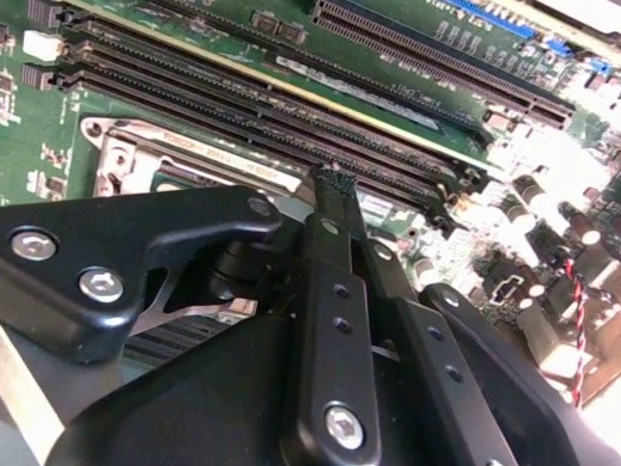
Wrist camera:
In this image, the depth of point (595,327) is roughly 7.7 inches.
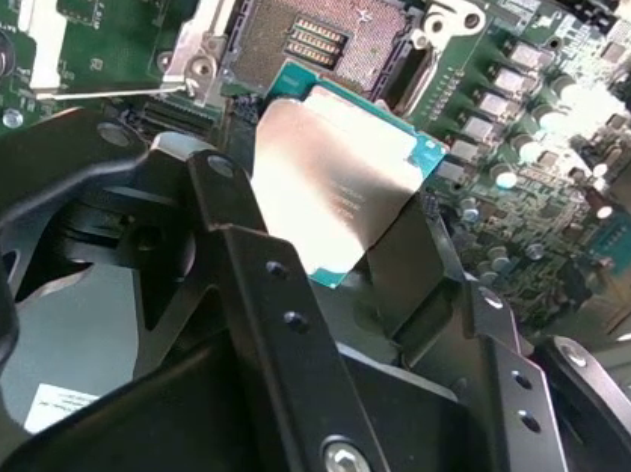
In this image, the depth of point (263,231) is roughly 3.9 inches.
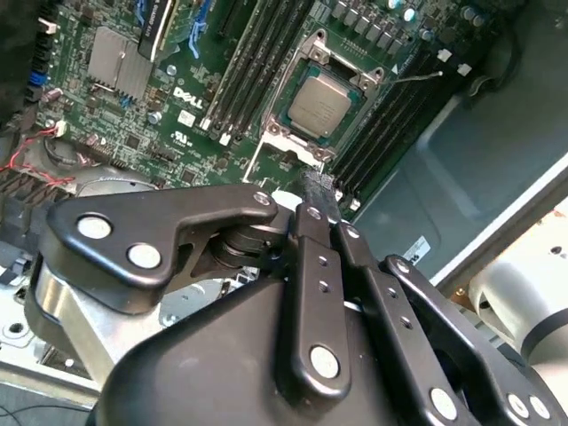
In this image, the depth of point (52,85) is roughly 11.8 inches.
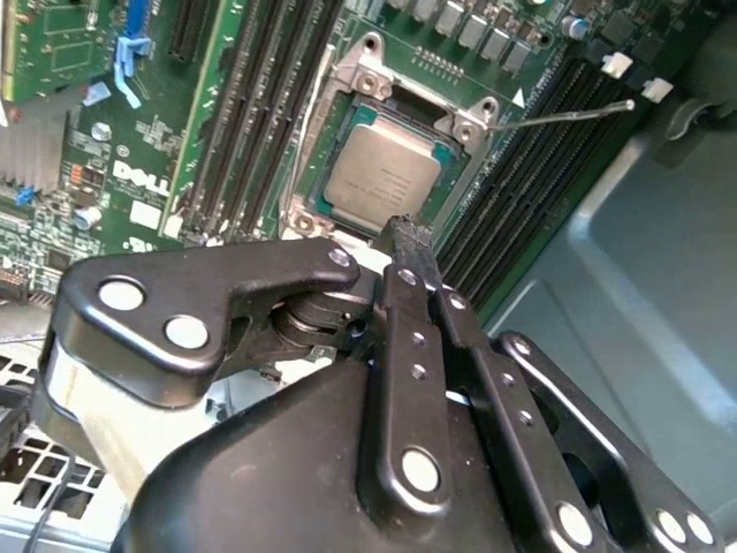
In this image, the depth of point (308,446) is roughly 2.6 inches.
